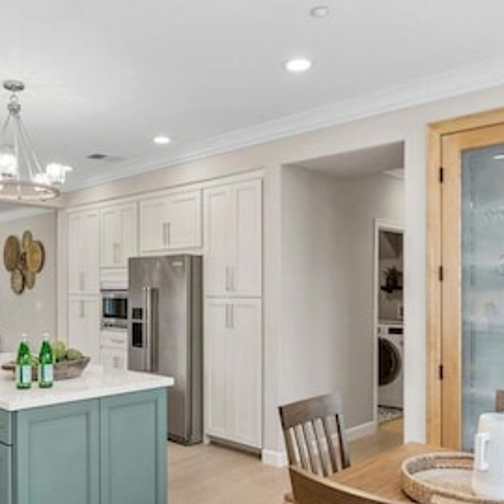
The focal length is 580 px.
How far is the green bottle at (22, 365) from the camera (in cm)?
281.2
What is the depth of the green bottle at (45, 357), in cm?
285.0
